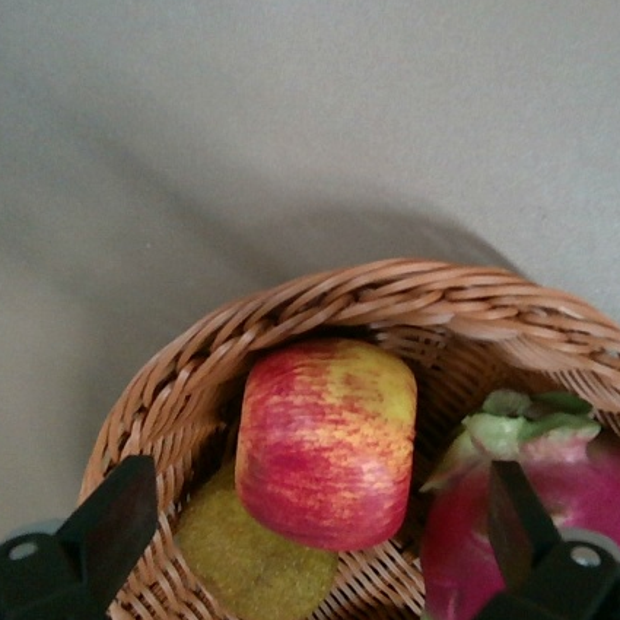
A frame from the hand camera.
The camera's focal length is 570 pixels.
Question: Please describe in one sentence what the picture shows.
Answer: The picture shows a brown woven basket on a plain grey surface, holding a red and yellow apple, a yellowish-green fruit and a pink fruit with a green top, with two dark gripper fingers at the lower edge.

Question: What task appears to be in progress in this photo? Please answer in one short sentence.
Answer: A gripper appears to be reaching into a basket to pick up a piece of fruit.

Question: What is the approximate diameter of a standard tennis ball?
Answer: About 6.7 centimetres.

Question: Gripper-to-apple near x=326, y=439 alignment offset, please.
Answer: Right 0.0 cm and up 1.2 cm

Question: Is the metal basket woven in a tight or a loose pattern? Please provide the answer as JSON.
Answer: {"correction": "The basket is not metal; it appears to be made of brown wicker."}

